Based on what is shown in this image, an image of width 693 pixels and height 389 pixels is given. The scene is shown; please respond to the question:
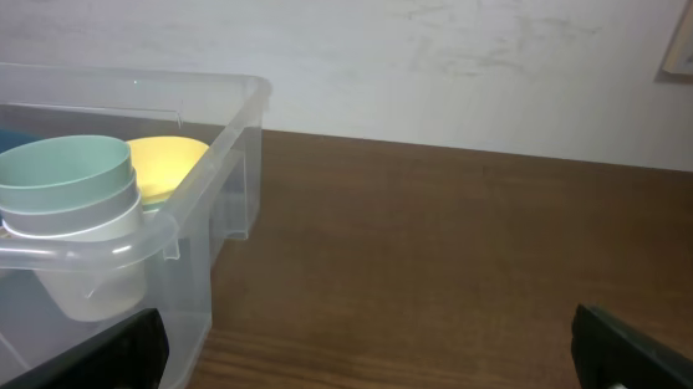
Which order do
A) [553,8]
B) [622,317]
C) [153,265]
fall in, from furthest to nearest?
[553,8] → [622,317] → [153,265]

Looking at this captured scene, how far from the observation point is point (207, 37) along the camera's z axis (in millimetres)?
582

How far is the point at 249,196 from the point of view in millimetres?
383

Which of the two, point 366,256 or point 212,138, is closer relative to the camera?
point 366,256

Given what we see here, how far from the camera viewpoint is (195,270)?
0.813 feet

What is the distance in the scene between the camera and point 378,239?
1.315 ft

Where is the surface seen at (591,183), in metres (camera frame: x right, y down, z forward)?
(0.327, -0.015, 0.525)

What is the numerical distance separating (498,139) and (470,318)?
35.0 centimetres

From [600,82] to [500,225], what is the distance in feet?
0.908

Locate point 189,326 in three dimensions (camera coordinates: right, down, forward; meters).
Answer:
(-0.098, 0.082, 0.257)

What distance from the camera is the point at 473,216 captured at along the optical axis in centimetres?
44.4

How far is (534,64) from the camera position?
1.742 ft

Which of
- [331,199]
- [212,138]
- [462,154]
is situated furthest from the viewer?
[462,154]

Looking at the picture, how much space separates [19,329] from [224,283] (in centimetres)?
14.1

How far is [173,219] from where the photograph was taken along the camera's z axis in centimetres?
19.7

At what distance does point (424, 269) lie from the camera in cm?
36.6

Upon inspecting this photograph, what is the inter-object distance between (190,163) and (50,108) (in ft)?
0.527

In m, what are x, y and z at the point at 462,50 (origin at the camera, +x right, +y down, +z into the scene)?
(0.158, -0.196, 0.537)

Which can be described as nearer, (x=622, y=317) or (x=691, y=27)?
(x=622, y=317)

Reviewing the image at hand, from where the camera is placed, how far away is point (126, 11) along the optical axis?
0.581m

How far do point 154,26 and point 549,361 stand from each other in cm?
63.4

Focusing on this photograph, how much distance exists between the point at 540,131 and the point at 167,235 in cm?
54.2
